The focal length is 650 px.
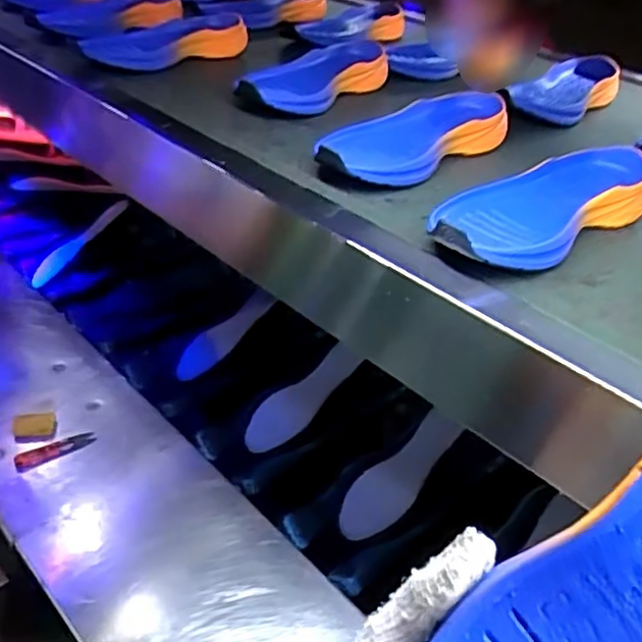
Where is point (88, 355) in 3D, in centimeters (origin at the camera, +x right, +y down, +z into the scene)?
(-37.8, 5.5, 105.6)

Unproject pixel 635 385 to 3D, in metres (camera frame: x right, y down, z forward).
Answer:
(0.189, 0.039, 0.391)

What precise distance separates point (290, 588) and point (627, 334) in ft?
1.569

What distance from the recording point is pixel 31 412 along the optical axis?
93.4 cm

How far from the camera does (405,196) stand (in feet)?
1.977

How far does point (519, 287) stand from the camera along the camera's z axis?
0.485 metres

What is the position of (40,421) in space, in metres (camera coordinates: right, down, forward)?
(-0.385, 0.138, 0.892)

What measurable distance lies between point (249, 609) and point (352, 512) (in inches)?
8.35

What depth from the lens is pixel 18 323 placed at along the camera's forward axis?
1.119 m

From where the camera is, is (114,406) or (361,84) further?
(114,406)

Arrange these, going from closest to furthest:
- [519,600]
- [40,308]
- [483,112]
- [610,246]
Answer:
1. [519,600]
2. [610,246]
3. [483,112]
4. [40,308]

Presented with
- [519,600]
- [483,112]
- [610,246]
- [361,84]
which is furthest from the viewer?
[361,84]

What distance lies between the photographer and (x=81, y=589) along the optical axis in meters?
0.728

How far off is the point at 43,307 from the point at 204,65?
0.512 m

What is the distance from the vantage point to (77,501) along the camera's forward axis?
82.2cm

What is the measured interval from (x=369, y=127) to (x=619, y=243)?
0.275 m

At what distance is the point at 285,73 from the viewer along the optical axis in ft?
2.781

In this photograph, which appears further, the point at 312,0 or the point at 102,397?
the point at 312,0

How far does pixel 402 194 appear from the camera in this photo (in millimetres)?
605

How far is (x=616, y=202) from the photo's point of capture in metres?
0.560

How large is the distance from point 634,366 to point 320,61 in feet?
2.093

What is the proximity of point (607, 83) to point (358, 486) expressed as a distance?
2.113ft

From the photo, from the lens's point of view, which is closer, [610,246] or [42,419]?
[610,246]
